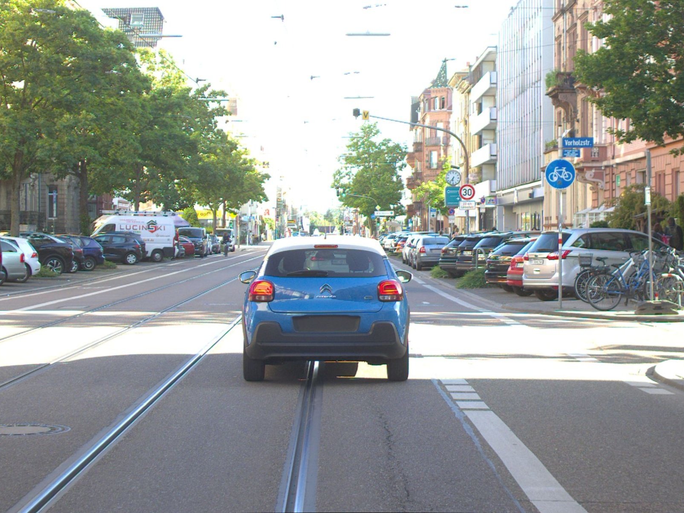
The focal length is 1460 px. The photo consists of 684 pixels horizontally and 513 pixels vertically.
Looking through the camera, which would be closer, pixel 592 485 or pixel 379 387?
pixel 592 485

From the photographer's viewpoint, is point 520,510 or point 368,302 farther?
point 368,302

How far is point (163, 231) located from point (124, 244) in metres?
5.97

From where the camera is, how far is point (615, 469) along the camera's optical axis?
31.5 ft

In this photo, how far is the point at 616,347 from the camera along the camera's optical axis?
1961 cm

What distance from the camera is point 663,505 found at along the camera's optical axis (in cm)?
835

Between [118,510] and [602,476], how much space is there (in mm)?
3098

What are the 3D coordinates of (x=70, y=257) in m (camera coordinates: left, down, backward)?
(9.57, 0.02, -51.79)

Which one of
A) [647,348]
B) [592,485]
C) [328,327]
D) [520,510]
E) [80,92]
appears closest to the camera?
[520,510]

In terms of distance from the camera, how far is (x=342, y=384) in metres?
14.7

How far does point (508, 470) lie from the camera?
9444 millimetres

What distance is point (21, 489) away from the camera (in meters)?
8.77

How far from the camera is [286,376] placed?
1552 cm

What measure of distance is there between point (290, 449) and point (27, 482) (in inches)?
81.7

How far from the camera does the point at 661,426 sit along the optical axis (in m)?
11.8

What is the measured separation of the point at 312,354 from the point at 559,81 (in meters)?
65.2

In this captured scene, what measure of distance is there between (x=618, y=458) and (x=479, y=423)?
1.90 metres

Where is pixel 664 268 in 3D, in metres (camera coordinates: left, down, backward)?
(-6.20, 0.23, -28.10)

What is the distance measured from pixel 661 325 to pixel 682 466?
14.5 metres

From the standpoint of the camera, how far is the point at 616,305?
2786 centimetres

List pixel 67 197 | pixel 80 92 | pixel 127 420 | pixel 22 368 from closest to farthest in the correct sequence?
pixel 127 420 < pixel 22 368 < pixel 80 92 < pixel 67 197

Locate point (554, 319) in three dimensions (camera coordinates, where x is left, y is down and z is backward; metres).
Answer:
(-3.73, 1.10, -25.63)
